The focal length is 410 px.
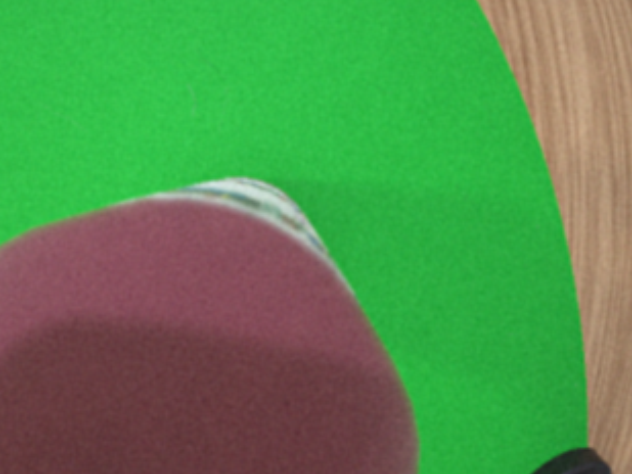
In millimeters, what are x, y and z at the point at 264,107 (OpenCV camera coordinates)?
(-20, -55, 167)

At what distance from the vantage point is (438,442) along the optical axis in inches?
8.02

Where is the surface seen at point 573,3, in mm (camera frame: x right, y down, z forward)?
(142, -130, 172)

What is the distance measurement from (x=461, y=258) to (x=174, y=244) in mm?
175

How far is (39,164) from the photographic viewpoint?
6.27 inches

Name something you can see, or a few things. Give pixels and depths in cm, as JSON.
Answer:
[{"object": "bottle", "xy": [140, 462], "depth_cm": 1.7}]

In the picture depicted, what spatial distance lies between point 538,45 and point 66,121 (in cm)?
22.7

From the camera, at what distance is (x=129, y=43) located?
15.6cm

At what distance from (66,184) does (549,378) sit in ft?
0.89

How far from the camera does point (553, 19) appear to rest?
0.568 ft

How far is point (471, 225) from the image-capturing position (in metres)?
0.18

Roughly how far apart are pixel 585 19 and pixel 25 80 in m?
0.29

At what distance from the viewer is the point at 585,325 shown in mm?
203

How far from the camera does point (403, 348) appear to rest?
7.52 inches

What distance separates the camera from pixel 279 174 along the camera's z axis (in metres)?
0.17
